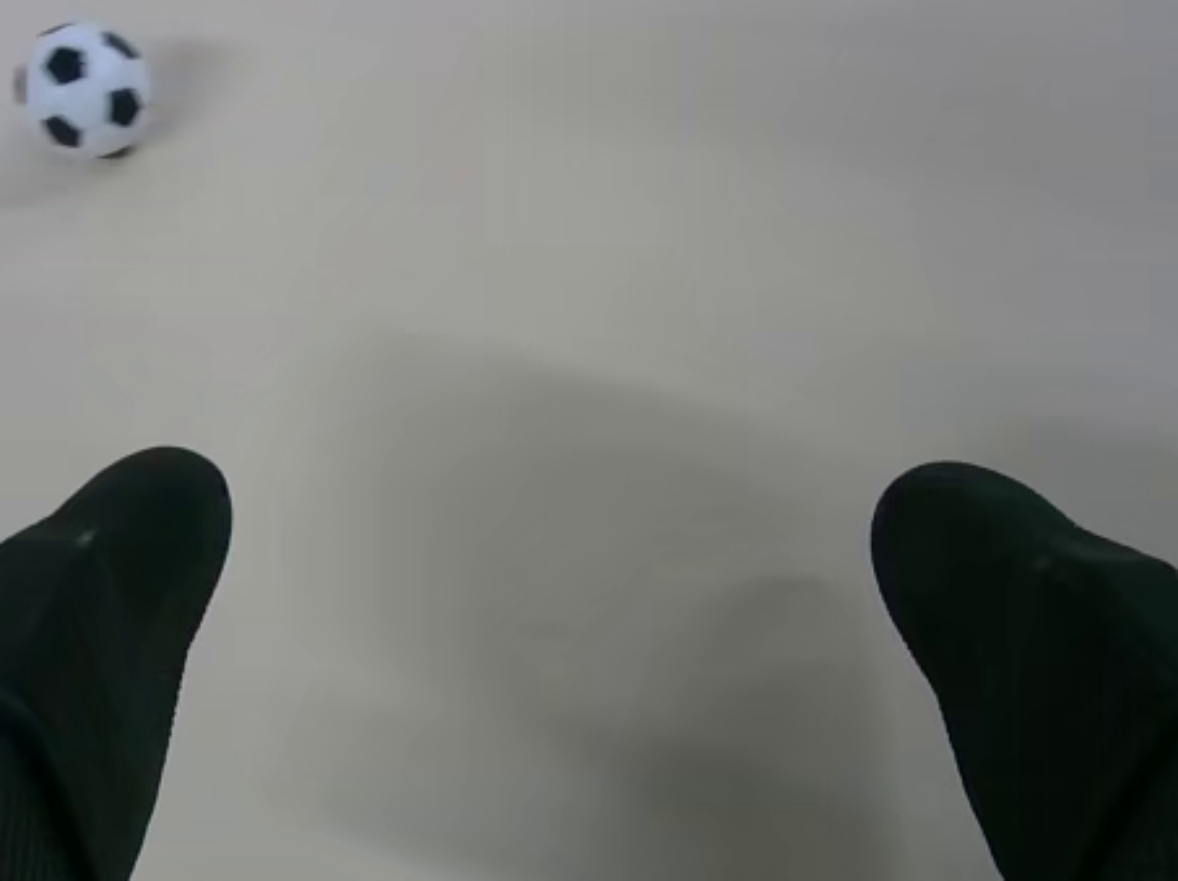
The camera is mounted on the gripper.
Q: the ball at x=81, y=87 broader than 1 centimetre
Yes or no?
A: yes
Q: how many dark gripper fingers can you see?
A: two fingers
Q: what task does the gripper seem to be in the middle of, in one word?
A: reaching
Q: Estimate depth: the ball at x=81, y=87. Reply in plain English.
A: 19.0 centimetres or so.
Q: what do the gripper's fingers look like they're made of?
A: dark rubber or plastic
